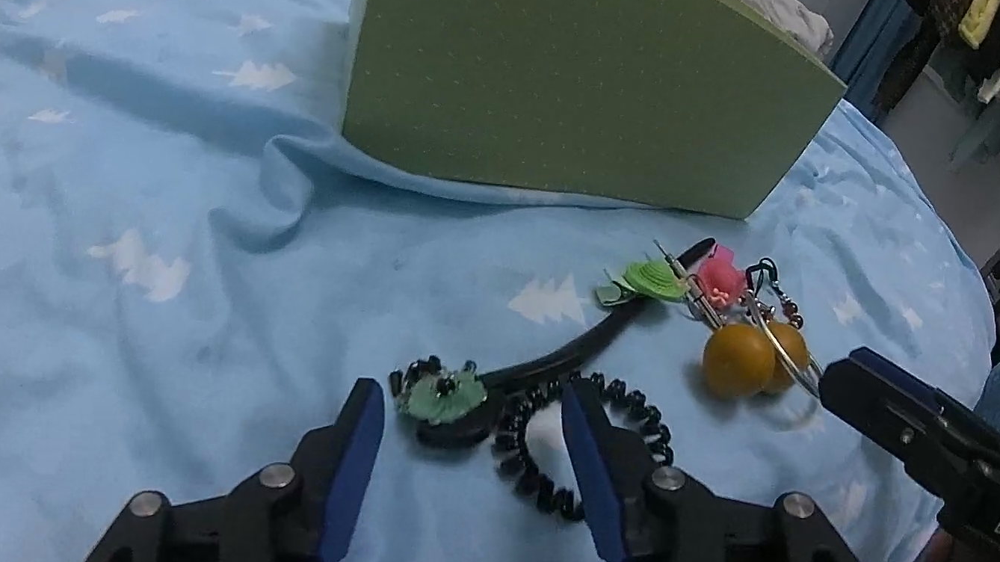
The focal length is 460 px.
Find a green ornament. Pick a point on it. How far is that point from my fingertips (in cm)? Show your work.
Where the fingertips would meet: pixel (470, 392), depth ~ 13.1 cm
Green ornament: pixel (437, 399), depth ~ 12.2 cm
Ahead = object depth - fingertip depth = 12.2 - 13.1 = -0.9 cm
Right of the fingertips ~ -0.9 cm
Down from the fingertips ~ 0.0 cm
Distance = sqrt(ahead**2 + right**2 + down**2) = sqrt((-0.9)**2 + (-0.9)**2 + 0.0**2) = 1.3 cm
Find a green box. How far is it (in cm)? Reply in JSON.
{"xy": [524, 45], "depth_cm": 14.1}
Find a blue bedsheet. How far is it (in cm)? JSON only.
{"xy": [146, 270], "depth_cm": 11.1}
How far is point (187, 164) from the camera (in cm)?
15.7
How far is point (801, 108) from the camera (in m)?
0.178
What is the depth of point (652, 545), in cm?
6.1
